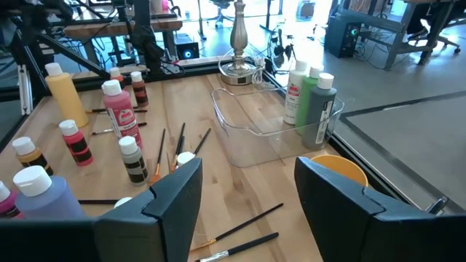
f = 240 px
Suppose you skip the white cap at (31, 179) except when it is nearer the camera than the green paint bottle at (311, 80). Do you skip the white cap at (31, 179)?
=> no
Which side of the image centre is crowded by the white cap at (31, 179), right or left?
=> left
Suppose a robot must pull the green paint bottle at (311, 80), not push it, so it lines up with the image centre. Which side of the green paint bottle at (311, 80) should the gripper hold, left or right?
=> left
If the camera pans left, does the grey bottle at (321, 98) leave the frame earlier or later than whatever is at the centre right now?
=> earlier
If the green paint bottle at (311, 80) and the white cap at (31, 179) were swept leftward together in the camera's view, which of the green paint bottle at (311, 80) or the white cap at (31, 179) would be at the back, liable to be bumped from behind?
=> the green paint bottle
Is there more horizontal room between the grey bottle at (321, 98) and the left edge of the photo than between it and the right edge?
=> yes
